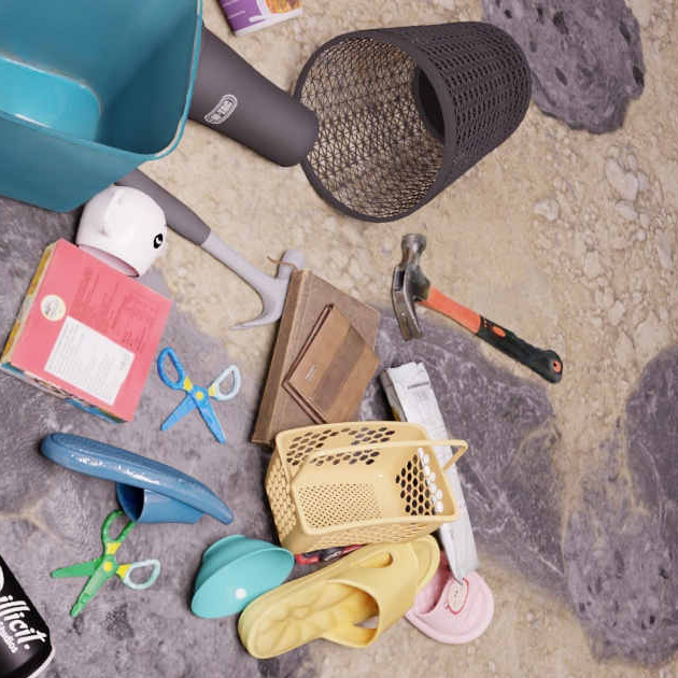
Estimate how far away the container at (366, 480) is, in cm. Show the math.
Edge pixels: (265, 474), (466, 450)
Real span parallel to the image plane ≈ 21.6 cm
Span in pixels = √((466 - 265)² + (474 - 450)²) = 202 px
Focal length ≈ 990 px
Distance = focal length × real span / span in pixels = 990 × 21.6 / 202 = 105.9 cm
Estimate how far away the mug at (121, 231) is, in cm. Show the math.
Edge pixels: (85, 204), (163, 252)
Real span parallel to the image plane ≈ 9.3 cm
Span in pixels = √((163 - 85)² + (252 - 204)²) = 92 px
Distance = focal length × real span / span in pixels = 990 × 9.3 / 92 = 100.1 cm
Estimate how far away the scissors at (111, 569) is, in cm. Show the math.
Edge pixels: (69, 615), (159, 562)
Real span parallel to the image plane ≈ 10.7 cm
Span in pixels = √((159 - 69)² + (615 - 562)²) = 104 px
Distance = focal length × real span / span in pixels = 990 × 10.7 / 104 = 101.9 cm
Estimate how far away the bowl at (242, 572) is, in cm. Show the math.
Edge pixels: (192, 613), (287, 550)
Real span parallel to the image plane ≈ 12.2 cm
Span in pixels = √((287 - 192)² + (613 - 550)²) = 114 px
Distance = focal length × real span / span in pixels = 990 × 12.2 / 114 = 105.9 cm
